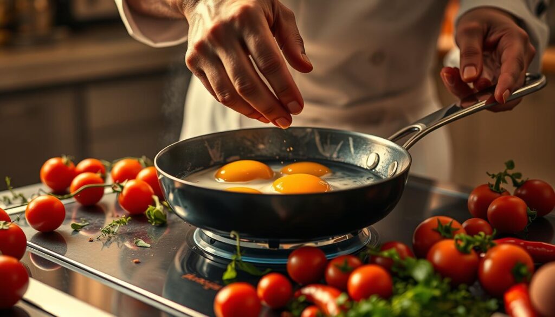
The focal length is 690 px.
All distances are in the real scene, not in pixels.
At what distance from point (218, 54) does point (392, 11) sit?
685mm

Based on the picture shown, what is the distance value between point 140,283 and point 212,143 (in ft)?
0.94

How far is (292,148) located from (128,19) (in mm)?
392

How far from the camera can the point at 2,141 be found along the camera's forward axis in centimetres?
243

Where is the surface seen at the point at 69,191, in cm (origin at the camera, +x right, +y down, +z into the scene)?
(-34, 5, 112)

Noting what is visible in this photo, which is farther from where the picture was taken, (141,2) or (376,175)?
(141,2)

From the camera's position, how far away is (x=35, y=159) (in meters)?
2.53

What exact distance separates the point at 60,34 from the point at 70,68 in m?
0.33

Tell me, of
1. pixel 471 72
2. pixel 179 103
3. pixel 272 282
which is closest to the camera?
pixel 272 282

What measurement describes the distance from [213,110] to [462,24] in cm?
59

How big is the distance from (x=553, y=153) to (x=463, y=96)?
1.66m

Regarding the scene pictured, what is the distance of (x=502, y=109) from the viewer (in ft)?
3.44

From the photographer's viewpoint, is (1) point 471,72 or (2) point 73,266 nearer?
(2) point 73,266

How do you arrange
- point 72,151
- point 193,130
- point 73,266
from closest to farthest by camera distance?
point 73,266
point 193,130
point 72,151

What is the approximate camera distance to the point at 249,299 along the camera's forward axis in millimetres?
657

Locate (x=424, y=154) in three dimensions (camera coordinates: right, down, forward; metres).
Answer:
(0.31, -0.01, 1.47)

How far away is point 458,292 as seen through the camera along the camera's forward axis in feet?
2.28

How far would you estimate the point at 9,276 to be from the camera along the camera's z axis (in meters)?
0.69

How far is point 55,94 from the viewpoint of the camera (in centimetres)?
251

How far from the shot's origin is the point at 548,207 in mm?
978

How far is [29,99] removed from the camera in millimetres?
2428

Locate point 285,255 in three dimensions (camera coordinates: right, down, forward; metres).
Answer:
(0.01, 0.11, 0.81)
